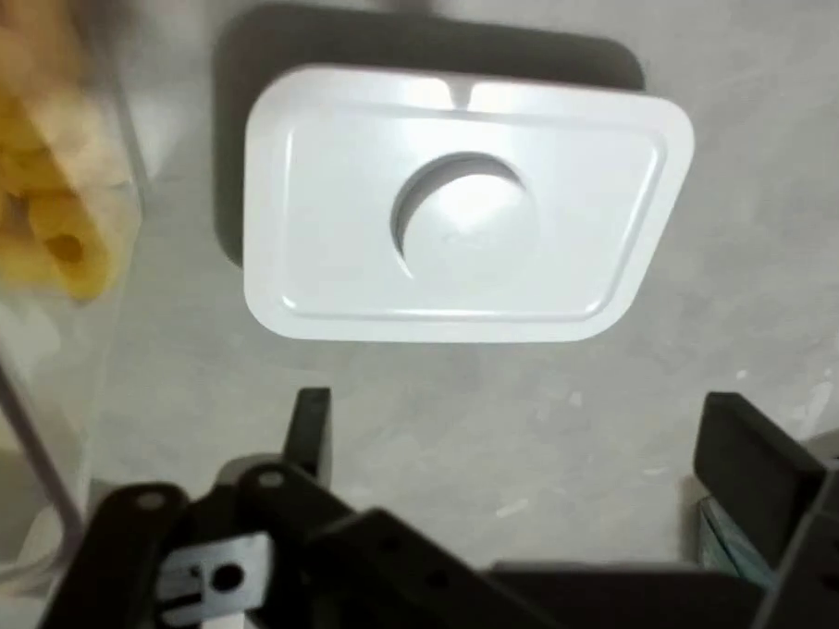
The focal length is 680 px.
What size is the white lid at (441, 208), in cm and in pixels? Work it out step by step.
Actual span ≈ 17.0 cm
Edge pixels: (245, 198), (666, 221)
Span in pixels = sqrt((666 - 245)^2 + (221 - 198)^2) = 422 px
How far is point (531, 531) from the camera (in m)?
0.432
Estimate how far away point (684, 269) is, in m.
0.322
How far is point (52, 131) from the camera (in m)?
0.196
